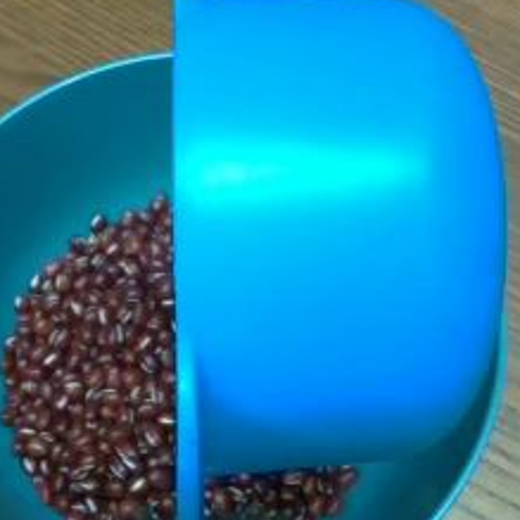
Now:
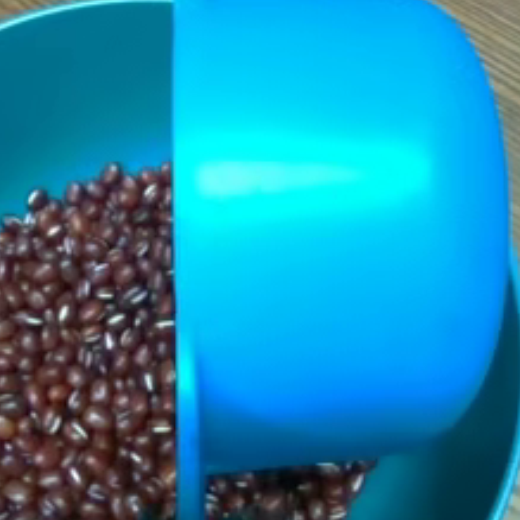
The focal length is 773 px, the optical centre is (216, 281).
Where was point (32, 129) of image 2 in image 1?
[94, 162]
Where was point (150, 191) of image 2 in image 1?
hidden
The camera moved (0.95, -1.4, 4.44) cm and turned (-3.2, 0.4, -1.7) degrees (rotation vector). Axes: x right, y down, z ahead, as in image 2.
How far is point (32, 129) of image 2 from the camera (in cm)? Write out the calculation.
In image 1: (94, 162)
Lens distortion: small
Corrected for the turn = (94, 162) rotated by (3.2, -0.4, 1.7) degrees = (91, 114)
Shift in x = 91 − 32 = 59 px
Pixels from centre = 91 − 216 = -125 px
Depth = (focal length × move right − pixels from centre × move ahead) / shift = (773 × 0.95 − (-125) × 4.44) / 59 = (734.35 − (-555)) / 59 = 1289.35 / 59 = 21.9 cm
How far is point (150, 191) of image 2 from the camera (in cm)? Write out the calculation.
In image 1: hidden, so can't triangulate
Estimated depth ≈ 22.9 cm
